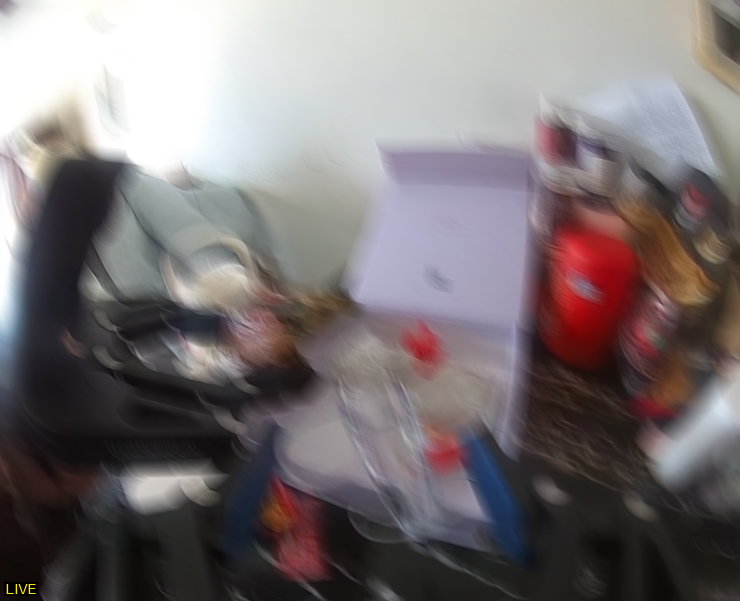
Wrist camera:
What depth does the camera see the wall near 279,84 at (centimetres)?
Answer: 67.9
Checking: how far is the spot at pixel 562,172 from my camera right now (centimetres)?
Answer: 33.7
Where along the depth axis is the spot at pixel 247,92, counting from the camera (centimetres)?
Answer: 74.1
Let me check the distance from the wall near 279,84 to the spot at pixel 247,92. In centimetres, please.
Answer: 13.4
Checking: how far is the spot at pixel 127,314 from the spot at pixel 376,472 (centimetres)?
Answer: 15.7
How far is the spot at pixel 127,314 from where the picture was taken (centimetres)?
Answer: 15.0
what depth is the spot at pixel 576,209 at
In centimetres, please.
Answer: 35.0
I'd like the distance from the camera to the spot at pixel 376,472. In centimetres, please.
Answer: 10.2
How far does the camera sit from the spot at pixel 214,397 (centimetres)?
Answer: 11.7
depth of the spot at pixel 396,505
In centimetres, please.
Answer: 9.5
